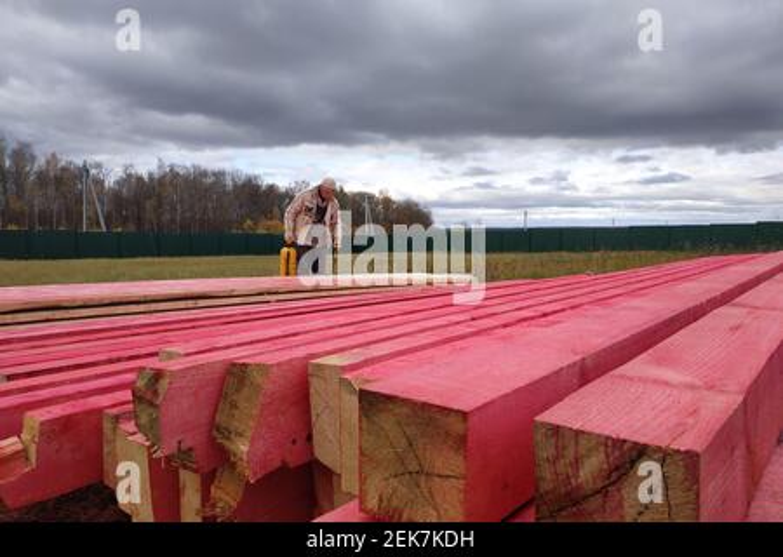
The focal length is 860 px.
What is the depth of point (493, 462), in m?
3.21
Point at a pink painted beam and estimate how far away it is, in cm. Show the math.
Pixel: (211, 373)
Endpoints: (138, 422), (524, 289)
Span in the image = sqrt((524 - 138)^2 + (422 - 289)^2) = 408 px
True span ≈ 174.0 cm
Distance = focal length * true span / span in the image = 860 * 174.0 / 408 = 366.8 cm
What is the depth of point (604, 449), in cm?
304.4
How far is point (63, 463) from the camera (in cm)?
385.9
